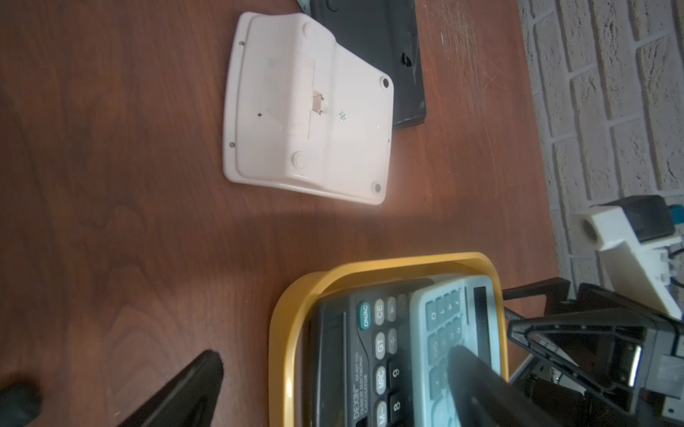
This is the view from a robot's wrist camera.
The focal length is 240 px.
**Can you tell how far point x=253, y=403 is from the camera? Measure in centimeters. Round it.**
17 centimeters

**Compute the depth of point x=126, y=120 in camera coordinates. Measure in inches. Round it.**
6 inches

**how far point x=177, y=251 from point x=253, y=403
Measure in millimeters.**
114 millimeters

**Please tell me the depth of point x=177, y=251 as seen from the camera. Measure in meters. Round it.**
0.15 meters

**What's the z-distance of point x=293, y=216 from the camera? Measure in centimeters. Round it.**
20 centimeters

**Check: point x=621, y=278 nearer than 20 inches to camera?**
Yes

